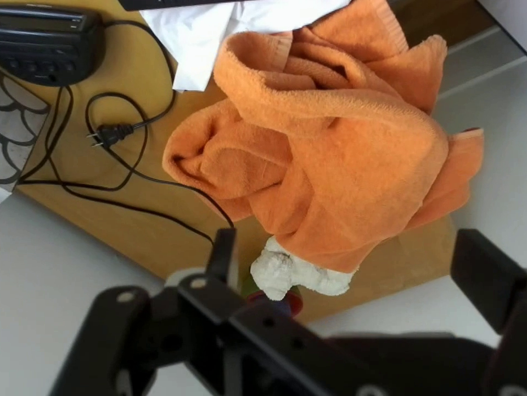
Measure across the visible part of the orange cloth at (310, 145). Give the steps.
Actual size: about 32.2 cm
Edge pixels: (224, 209), (446, 47)
Apparent size = sqrt((446 - 224)^2 + (209 - 47)^2) = 275 px
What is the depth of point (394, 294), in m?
0.864
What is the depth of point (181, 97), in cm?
44.6
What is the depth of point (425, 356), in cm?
8.9
